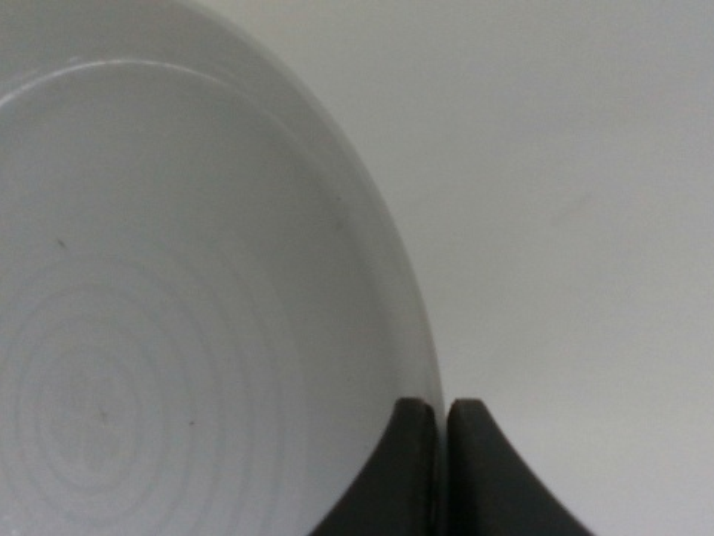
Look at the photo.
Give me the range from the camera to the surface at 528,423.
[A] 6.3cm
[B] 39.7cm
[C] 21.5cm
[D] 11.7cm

[C] 21.5cm

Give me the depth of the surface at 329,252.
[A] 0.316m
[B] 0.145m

[B] 0.145m

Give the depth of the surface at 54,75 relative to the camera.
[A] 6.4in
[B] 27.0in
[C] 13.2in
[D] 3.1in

[A] 6.4in

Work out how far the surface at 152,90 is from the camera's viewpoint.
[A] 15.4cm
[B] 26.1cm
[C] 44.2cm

[A] 15.4cm

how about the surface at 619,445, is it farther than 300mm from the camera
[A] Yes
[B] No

[B] No

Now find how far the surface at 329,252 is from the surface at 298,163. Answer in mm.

20mm

